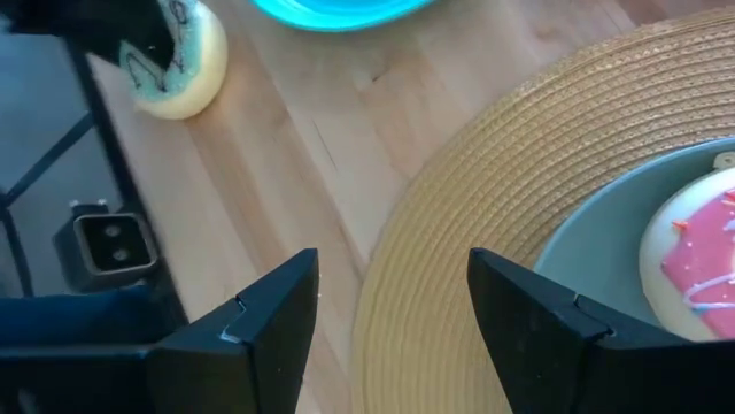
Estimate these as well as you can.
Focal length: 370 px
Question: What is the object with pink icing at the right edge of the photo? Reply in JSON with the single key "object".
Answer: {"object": "donut"}

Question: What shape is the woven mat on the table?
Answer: The woven mat is round.

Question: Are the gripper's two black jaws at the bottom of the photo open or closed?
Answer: Open

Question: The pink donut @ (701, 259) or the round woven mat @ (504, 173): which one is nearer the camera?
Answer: the pink donut

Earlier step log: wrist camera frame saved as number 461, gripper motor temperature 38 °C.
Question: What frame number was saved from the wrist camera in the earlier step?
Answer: Frame 461

